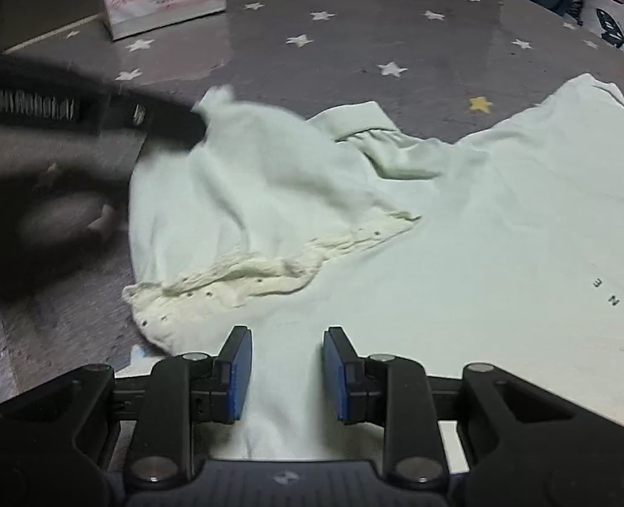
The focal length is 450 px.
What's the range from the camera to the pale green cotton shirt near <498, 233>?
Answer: 219 millimetres.
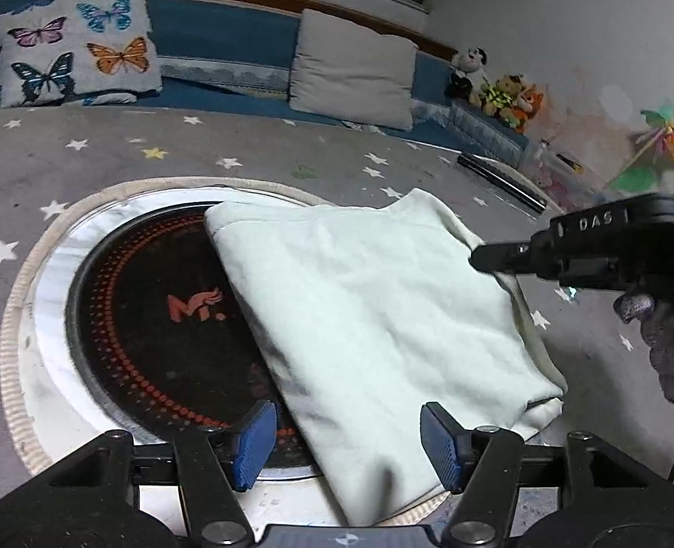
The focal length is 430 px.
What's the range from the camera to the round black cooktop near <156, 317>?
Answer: 232 millimetres.
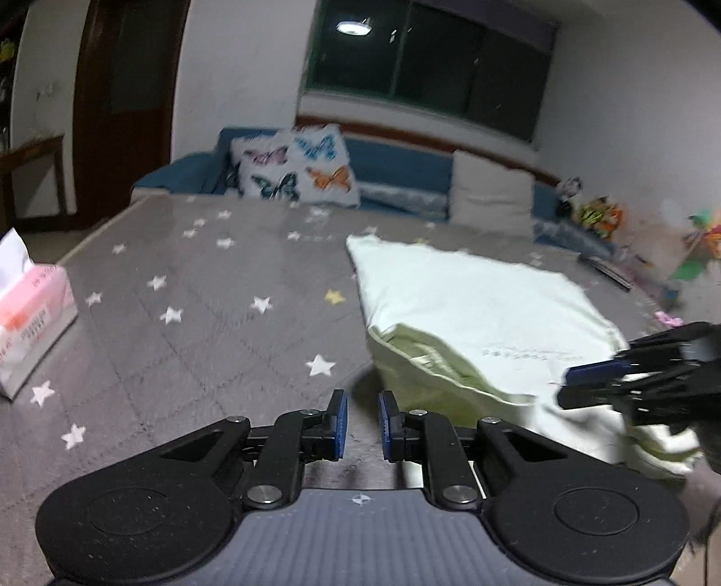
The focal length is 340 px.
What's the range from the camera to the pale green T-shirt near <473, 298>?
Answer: 400 millimetres.
